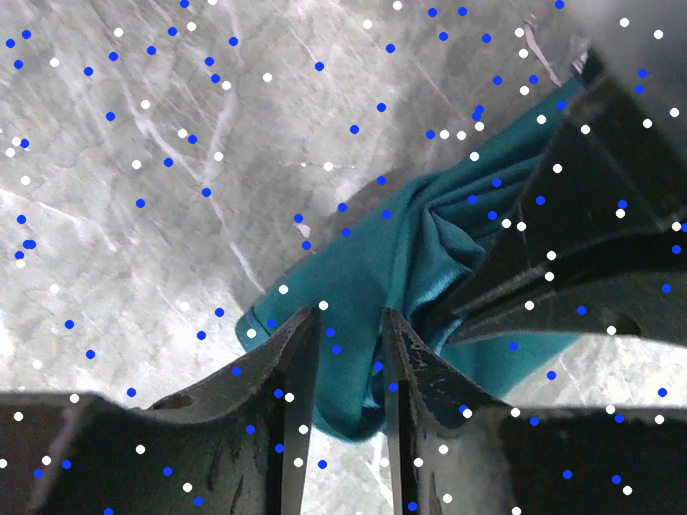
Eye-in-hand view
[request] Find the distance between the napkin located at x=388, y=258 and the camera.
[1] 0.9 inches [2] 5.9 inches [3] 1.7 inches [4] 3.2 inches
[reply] [2]
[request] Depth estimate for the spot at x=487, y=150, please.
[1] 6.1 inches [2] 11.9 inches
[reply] [1]
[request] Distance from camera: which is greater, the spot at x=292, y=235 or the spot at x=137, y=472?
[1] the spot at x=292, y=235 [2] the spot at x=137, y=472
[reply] [1]
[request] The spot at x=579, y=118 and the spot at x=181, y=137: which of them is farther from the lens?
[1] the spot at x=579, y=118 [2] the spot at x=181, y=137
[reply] [2]
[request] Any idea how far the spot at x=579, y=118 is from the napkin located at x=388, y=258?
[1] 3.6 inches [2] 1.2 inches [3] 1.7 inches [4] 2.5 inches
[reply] [1]
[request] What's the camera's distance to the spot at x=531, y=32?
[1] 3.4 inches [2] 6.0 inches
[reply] [2]
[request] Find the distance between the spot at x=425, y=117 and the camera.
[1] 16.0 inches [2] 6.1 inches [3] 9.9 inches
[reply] [2]
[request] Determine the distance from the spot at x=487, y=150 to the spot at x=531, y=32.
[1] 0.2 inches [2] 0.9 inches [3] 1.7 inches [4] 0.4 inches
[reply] [3]
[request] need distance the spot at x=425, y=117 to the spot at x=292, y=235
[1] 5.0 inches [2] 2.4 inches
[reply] [2]
